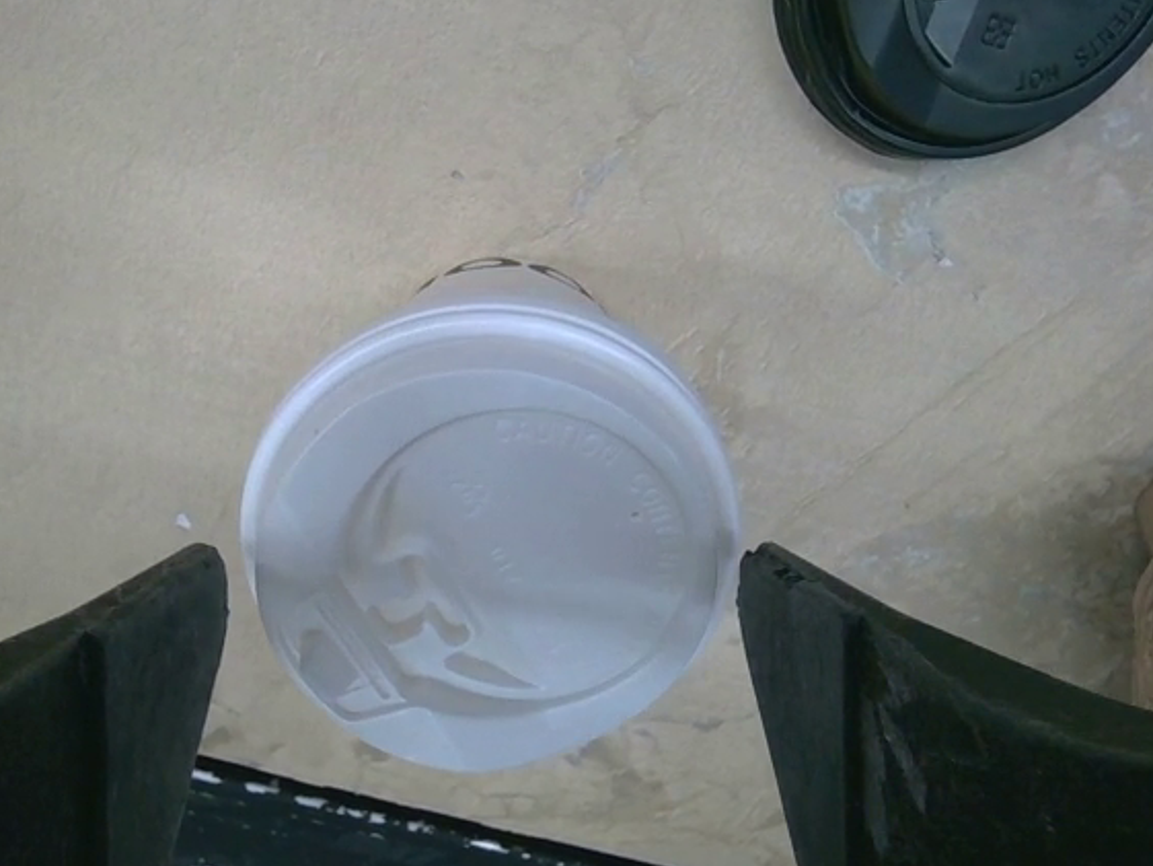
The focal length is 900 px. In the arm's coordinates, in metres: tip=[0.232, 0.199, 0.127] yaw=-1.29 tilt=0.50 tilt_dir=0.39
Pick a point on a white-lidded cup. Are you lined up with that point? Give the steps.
White-lidded cup: pixel (490, 519)
Going straight down, the gripper lands at: (482, 557)
Gap right in the image ~ 0.001 m
Gap up in the image ~ 0.007 m
Image right, in the arm's axes = (cos(yaw), sin(yaw)) = (cos(-1.29), sin(-1.29)) = (0.277, -0.961)
Image up, in the arm's axes = (-sin(yaw), cos(yaw)) = (0.961, 0.277)
Move = gap right * image right + gap up * image up = 0.001 * (0.277, -0.961) + 0.007 * (0.961, 0.277) = (0.007, 0.001) m
New position = tip + move = (0.232, 0.199) + (0.007, 0.001) = (0.239, 0.200) m
Length of the move = sqrt(0.007**2 + 0.001**2) = 0.007 m
Lined up (within 0.02 m)? 0.007 < 0.02, so yes
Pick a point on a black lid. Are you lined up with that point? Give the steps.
Black lid: pixel (950, 54)
Going straight down, the gripper lands at: (482, 557)
Gap right in the image ~ 0.100 m
Gap up in the image ~ 0.081 m
Image right, in the arm's axes = (cos(yaw), sin(yaw)) = (cos(-1.29), sin(-1.29)) = (0.277, -0.961)
Image up, in the arm's axes = (-sin(yaw), cos(yaw)) = (0.961, 0.277)
Move = gap right * image right + gap up * image up = 0.100 * (0.277, -0.961) + 0.081 * (0.961, 0.277) = (0.106, -0.074) m
New position = tip + move = (0.232, 0.199) + (0.106, -0.074) = (0.338, 0.125) m
Length of the move = sqrt(0.106**2 + (-0.074)**2) = 0.129 m
Lined up (within 0.02 m)? 0.129 >= 0.02, so no
